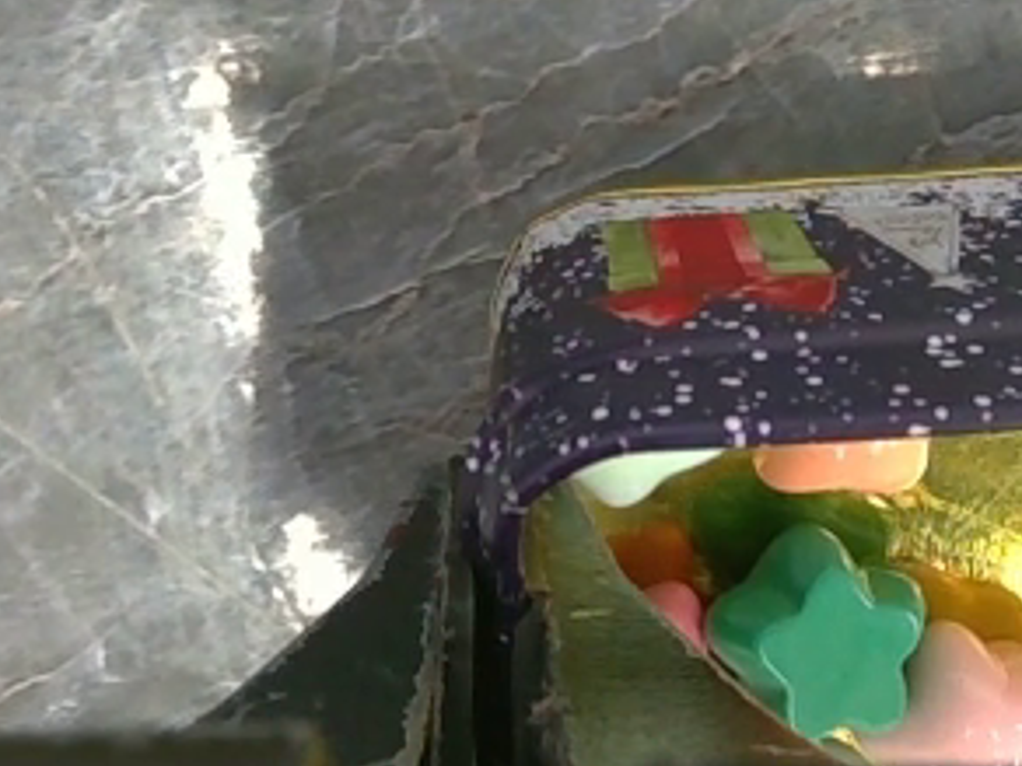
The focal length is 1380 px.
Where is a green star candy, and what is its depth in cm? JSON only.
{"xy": [820, 634], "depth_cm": 15.5}
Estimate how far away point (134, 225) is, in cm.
15.8
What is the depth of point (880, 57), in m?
0.158
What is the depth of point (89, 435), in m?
0.165
